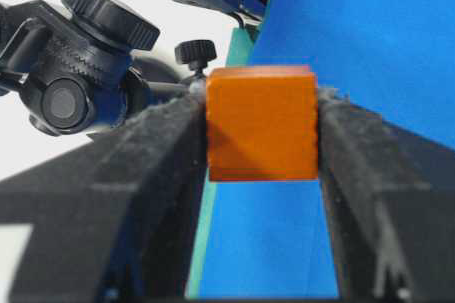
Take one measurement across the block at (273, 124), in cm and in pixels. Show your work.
Actual size ≈ 2.3 cm
Edges: (207, 124), (317, 124)
Apparent size = 317 − 207 = 110 px
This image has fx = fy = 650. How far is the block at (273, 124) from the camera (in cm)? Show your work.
Depth = focal length × actual size / apparent size = 650 × 2.3 / 110 = 13.6 cm
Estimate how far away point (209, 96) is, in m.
0.13
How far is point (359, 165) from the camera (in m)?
0.10
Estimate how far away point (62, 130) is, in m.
0.28
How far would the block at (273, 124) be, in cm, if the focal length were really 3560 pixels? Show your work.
Depth = focal length × actual size / apparent size = 3560 × 2.3 / 110 = 74.4 cm
